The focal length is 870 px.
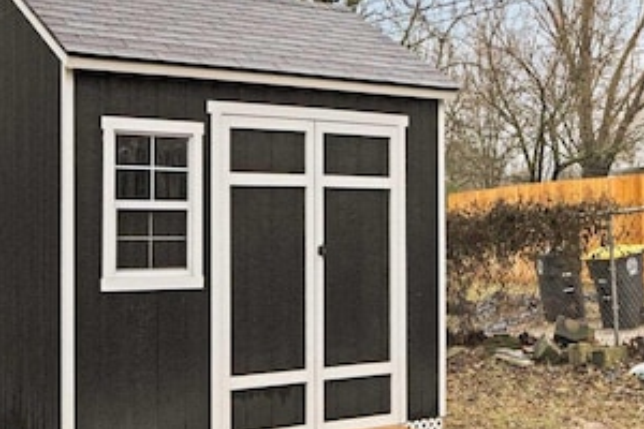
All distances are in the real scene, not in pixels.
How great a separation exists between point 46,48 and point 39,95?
11.1 inches

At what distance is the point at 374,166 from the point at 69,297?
2296 millimetres

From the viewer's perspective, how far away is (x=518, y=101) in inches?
799

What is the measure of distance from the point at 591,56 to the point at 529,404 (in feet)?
42.7

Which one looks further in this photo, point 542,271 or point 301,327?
point 542,271

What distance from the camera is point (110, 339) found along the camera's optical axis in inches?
189

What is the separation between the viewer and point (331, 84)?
18.6ft

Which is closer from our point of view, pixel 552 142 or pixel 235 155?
pixel 235 155

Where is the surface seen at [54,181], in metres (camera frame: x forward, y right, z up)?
(4.78, -1.52, 0.19)

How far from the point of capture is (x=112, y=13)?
5.32 m

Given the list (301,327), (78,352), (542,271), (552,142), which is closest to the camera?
(78,352)

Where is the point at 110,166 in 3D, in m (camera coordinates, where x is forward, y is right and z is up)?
(4.82, -1.20, 0.28)

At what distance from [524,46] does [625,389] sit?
12981 millimetres

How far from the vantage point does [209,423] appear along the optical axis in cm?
518

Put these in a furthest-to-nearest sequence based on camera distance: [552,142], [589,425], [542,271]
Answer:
[552,142], [542,271], [589,425]

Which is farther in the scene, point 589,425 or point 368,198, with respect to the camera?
point 589,425

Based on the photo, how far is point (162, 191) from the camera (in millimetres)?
5050

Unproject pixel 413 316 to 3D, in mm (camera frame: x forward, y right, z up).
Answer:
(6154, 614, -706)

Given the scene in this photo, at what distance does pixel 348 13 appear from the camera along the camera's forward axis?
279 inches

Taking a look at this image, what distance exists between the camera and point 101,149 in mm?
4806

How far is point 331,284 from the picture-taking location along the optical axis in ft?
18.8

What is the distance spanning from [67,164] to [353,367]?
92.7 inches

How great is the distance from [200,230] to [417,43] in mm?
12749
